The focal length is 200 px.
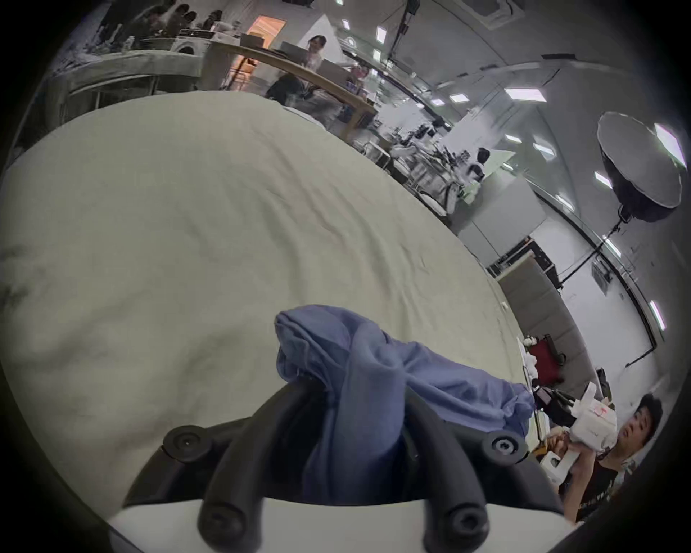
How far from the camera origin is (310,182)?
35.1 centimetres

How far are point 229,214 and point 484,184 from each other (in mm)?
4194

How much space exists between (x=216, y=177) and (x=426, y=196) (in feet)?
10.267

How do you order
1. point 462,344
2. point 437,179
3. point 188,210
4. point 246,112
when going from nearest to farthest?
point 188,210 → point 462,344 → point 246,112 → point 437,179

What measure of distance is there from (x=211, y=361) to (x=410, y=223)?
0.591 metres

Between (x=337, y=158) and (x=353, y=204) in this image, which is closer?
(x=353, y=204)

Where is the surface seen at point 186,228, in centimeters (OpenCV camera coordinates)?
(-14.8, -4.5, 14.9)

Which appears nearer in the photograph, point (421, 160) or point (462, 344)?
point (462, 344)

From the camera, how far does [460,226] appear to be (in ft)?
9.998

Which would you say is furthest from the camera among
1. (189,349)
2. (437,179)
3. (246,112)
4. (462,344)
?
(437,179)

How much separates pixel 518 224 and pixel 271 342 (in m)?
3.920

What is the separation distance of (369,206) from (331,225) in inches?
7.72

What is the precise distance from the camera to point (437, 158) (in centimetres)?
287.3

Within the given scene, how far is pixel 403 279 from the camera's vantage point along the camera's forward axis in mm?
341

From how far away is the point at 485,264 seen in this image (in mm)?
3173

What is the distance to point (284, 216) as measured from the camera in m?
0.247

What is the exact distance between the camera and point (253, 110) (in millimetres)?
478

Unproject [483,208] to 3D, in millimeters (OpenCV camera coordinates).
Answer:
(2214, -1109, 2700)

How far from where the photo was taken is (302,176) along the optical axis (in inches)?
13.66

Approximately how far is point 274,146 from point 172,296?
1.289ft

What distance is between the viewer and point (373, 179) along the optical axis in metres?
0.659

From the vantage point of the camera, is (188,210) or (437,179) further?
(437,179)

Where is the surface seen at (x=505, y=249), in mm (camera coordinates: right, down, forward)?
(2819, -493, 2891)
